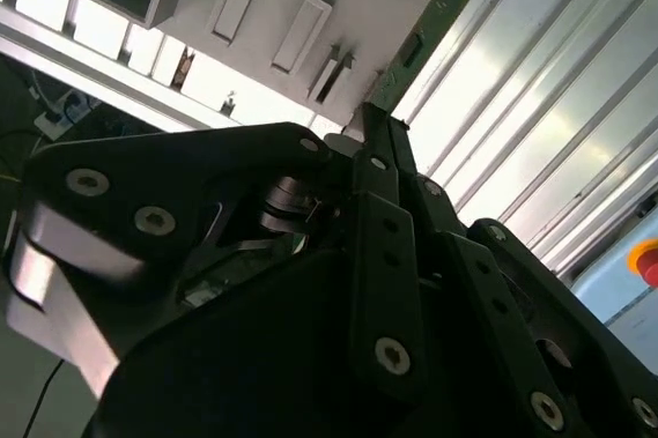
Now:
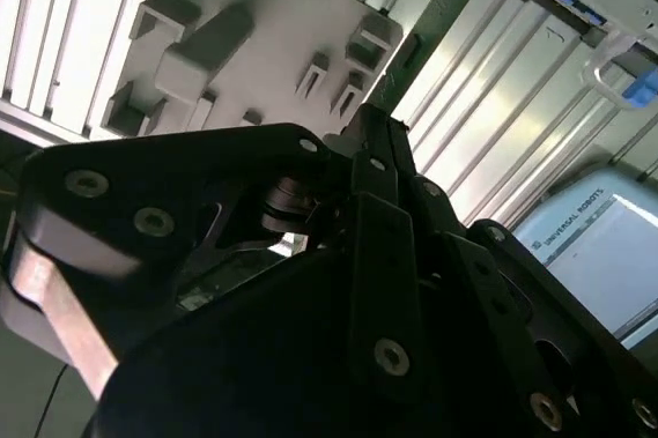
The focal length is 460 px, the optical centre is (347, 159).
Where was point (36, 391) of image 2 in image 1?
[29, 393]
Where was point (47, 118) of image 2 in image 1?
[11, 6]
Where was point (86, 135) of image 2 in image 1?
[68, 34]
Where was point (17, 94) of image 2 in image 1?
out of view
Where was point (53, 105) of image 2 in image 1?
out of view
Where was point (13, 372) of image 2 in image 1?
[3, 373]
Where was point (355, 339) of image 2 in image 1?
on the gripper
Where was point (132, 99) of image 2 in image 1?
out of view
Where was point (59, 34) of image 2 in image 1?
out of view
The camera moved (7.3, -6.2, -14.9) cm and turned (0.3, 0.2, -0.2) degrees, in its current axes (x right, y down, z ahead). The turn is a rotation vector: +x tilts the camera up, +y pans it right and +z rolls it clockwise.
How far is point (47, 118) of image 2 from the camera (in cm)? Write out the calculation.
Same point in image 1: (11, 6)
Lens distortion: small
Without the rotation = (11, 6) rotated by (-0.3, -0.2, 0.2) degrees = (10, 7)
Parallax in y = 7 − 118 = -111 px
Pixels from centre = 7 − 159 = -152 px
Depth = (focal length × move down − pixels from centre × move ahead) / parallax = (460 × (-6.2) − (-152) × (-14.9)) / (-111) = (-2852 − 2264.8) / (-111) = -5116.8 / (-111) = 46.1 cm
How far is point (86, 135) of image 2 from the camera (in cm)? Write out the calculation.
Same point in image 1: (68, 34)
Lens distortion: small
Without the rotation = (68, 34) rotated by (-0.3, -0.2, 0.2) degrees = (67, 35)
Parallax in y = 35 − 135 = -100 px
Pixels from centre = 35 − 159 = -124 px
Depth = (focal length × move down − pixels from centre × move ahead) / parallax = (460 × (-6.2) − (-124) × (-14.9)) / (-100) = (-2852 − 1847.6) / (-100) = -4699.6 / (-100) = 47.0 cm
